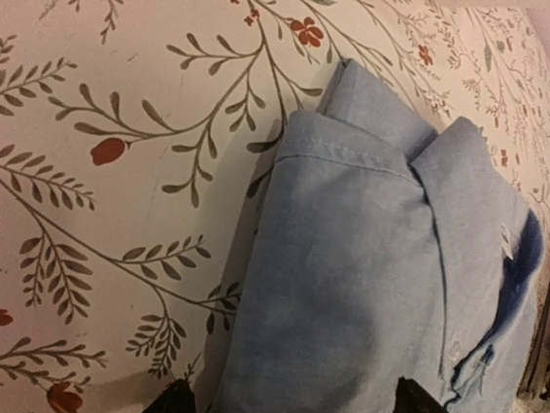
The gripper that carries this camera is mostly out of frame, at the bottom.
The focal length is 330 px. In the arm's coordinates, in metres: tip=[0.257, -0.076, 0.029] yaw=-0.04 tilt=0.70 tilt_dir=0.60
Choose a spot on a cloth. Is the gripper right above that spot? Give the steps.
Cloth: pixel (384, 279)
Spot straight below the gripper: (293, 395)
Offset right in the image ≈ 0.034 m
Offset up in the image ≈ 0.034 m
Image right, in the arm's axes = (cos(yaw), sin(yaw)) = (cos(-0.04), sin(-0.04)) = (0.999, -0.040)
Image up, in the arm's axes = (-sin(yaw), cos(yaw)) = (0.040, 0.999)
Move = offset right × image right + offset up × image up = 0.034 × (0.999, -0.040) + 0.034 × (0.040, 0.999) = (0.035, 0.033) m
Target = tip + move = (0.257, -0.076) + (0.035, 0.033) = (0.292, -0.043) m
Distance to move = √(0.035² + 0.033²) = 0.048 m
Lined up (within 0.02 m)? 0.048 ≥ 0.02, so no
